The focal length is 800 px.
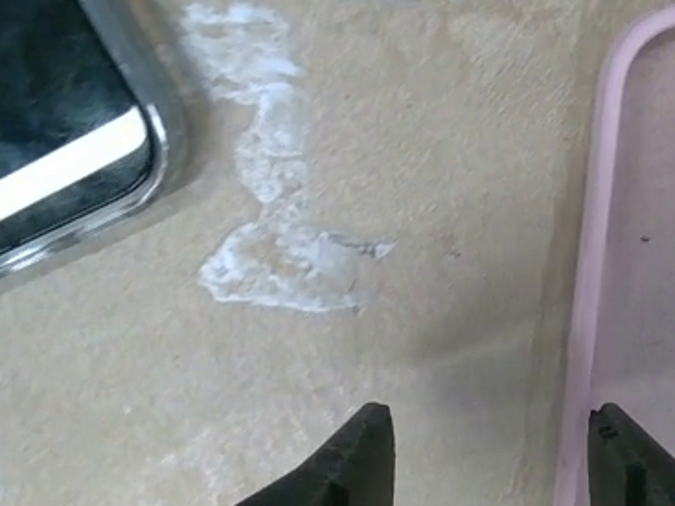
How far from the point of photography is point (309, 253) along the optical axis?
0.525 feet

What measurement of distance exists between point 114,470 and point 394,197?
0.285 feet

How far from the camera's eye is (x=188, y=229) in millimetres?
162

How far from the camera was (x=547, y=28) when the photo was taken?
140 millimetres

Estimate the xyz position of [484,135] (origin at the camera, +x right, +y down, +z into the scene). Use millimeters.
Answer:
(27, -22, 148)

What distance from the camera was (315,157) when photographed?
154 mm

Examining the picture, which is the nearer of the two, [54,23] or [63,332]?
[54,23]

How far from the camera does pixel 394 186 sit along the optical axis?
153 mm

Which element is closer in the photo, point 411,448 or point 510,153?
point 510,153

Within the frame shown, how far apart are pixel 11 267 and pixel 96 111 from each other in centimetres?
3.5

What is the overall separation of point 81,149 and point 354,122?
1.83 inches

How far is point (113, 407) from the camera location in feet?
0.581

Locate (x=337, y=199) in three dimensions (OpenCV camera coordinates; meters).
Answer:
(0.001, -0.010, 0.156)

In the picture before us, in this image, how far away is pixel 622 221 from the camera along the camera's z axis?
0.485 feet

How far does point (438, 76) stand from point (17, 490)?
0.128 meters

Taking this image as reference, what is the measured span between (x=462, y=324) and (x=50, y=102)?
0.082 m

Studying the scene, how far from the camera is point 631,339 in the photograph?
155 mm

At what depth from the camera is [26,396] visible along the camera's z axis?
0.179 metres

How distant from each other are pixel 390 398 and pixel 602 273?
2.01 inches

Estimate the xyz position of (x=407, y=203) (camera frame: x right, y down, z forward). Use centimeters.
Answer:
(1.4, -0.9, 15.4)
